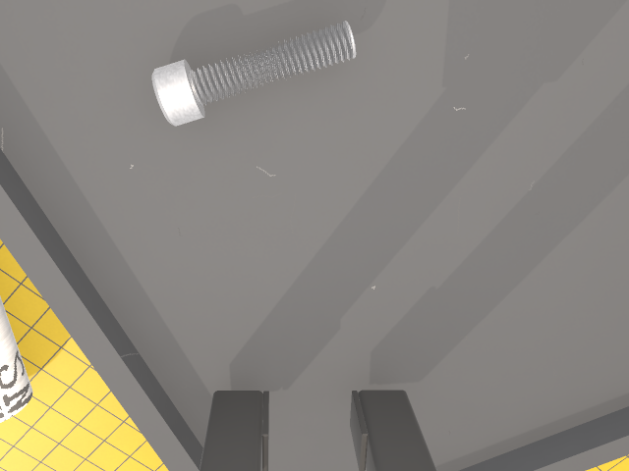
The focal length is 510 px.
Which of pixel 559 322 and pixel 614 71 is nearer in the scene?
pixel 614 71

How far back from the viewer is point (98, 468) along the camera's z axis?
0.153 meters

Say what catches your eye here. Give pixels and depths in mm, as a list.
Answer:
- bolt [216,81]: 105 mm

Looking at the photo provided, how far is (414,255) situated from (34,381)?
4.35 inches

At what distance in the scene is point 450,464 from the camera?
0.163 m

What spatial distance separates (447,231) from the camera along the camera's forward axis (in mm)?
134

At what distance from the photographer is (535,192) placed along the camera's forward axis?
5.21 inches

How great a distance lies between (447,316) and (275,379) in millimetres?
51

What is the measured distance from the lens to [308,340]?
141 mm

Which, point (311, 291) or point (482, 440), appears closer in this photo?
point (311, 291)

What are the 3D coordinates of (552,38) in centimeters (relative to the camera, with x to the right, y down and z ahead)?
(5.4, -4.5, 11.9)

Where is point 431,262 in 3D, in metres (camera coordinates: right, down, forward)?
(0.031, 0.007, 0.136)

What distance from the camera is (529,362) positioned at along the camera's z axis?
15.2 centimetres

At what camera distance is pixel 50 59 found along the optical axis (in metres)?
0.108

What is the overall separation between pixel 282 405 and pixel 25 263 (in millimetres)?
79

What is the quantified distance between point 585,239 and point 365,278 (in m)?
0.059

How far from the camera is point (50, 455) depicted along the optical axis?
0.150m
